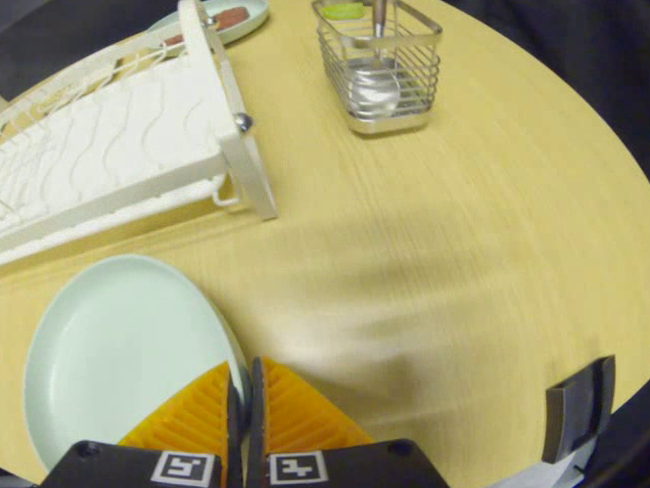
(1) How far away from the viewer does the rack at [97, 149] sit?
Solution: 28.0 cm
(2) What's the straight distance from the rack at [97, 149] over to the plate at [119, 349]?
Solution: 25.6 cm
(3) Tell me which of pixel [132, 250] and the plate at [119, 349] sits nearer to the lens.
Solution: the plate at [119, 349]
(4) How far off is pixel [2, 304] from whoever took this picture?
Solution: 19.2 cm
(5) Compared with the table at [454, 246], is pixel [253, 179] farther from the camera? (Y/N)
Solution: N
